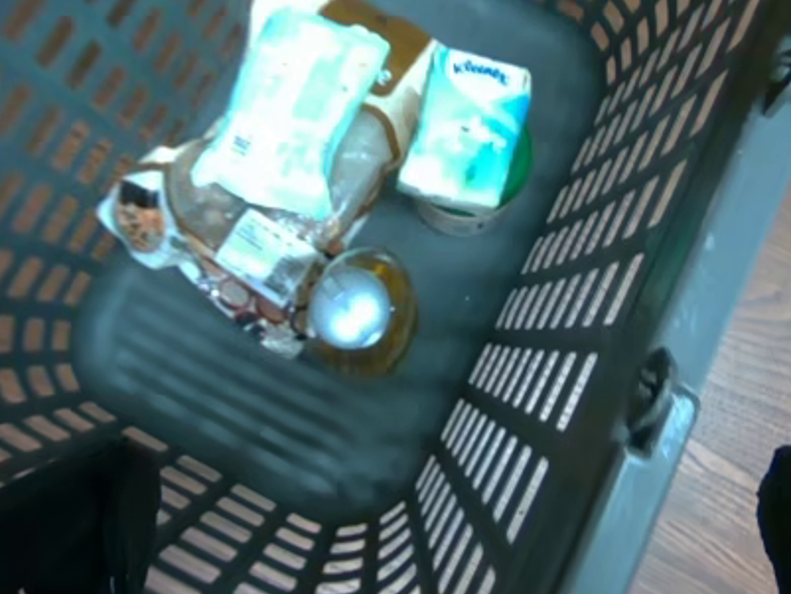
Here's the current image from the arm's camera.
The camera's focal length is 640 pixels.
Measured against the claw, the brown snack bag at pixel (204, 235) lies left.
The gap from the gripper tips to the Kleenex tissue pack is around 23.6 centimeters.
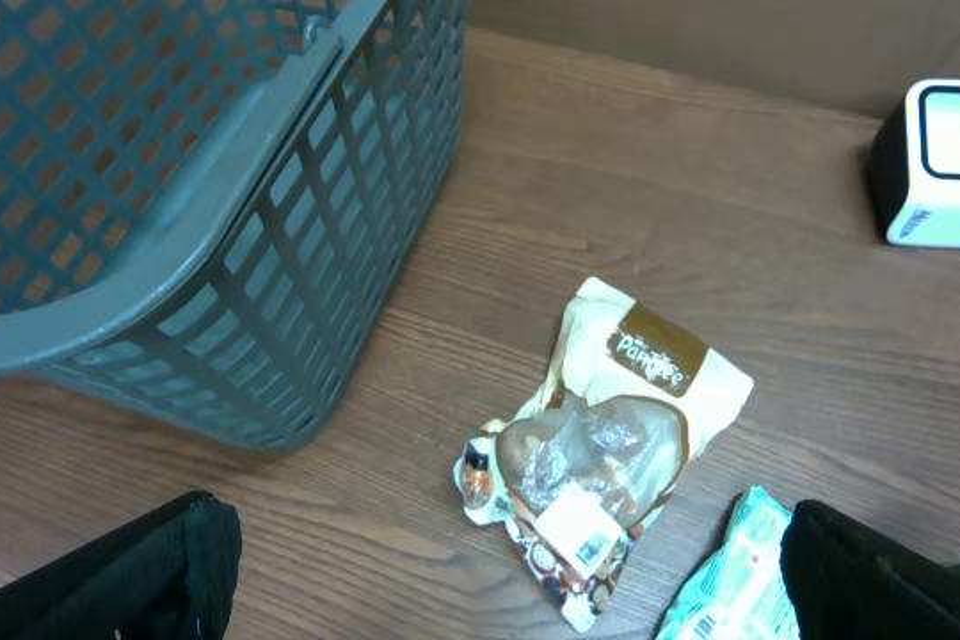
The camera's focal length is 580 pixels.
Measured against the claw, the brown snack bag at pixel (619, 436) lies right.
